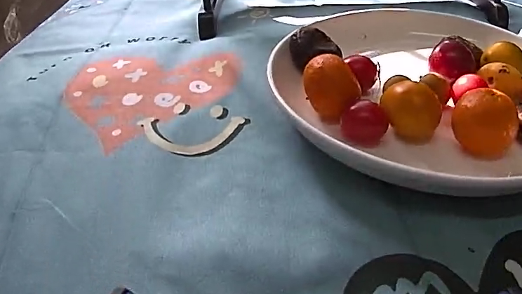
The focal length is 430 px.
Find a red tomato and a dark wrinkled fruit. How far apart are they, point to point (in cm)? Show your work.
Red tomato: pixel (363, 123), depth ≈ 26.9 cm
Dark wrinkled fruit: pixel (308, 44), depth ≈ 33.6 cm
Difference in the image plane ≈ 7.9 cm
Depth difference = 33.6 - 26.9 = 6.7 cm
Total distance = sqrt(difference in the image plane^2 + depth difference^2) = sqrt(7.9^2 + 6.7^2) = 10.4 cm
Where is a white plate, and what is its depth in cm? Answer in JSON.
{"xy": [398, 38], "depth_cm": 40.1}
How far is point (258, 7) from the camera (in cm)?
48.3
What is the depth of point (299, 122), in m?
0.25
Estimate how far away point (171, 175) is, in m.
0.27
